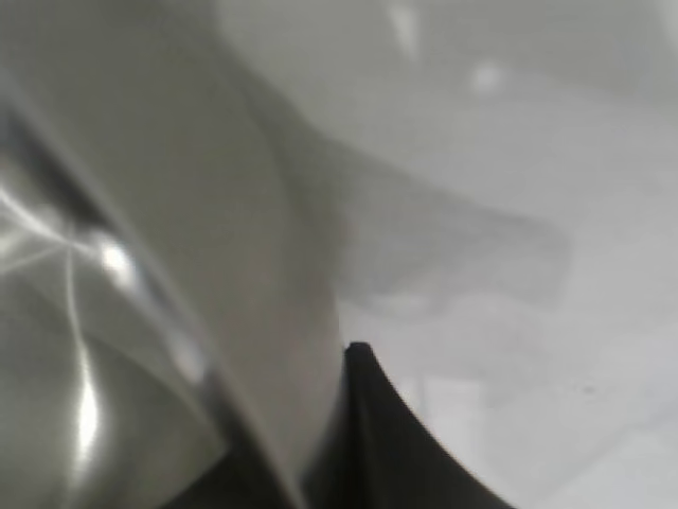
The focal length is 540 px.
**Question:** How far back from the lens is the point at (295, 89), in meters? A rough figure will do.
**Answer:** Roughly 0.17m.

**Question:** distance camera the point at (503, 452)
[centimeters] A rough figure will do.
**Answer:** Roughly 20cm.

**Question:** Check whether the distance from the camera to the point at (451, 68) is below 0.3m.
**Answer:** Yes.

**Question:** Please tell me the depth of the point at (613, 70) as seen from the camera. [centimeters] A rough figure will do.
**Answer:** Roughly 14cm.

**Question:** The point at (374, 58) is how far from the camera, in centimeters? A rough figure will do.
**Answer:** Roughly 16cm.

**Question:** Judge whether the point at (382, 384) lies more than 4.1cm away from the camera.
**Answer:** Yes.

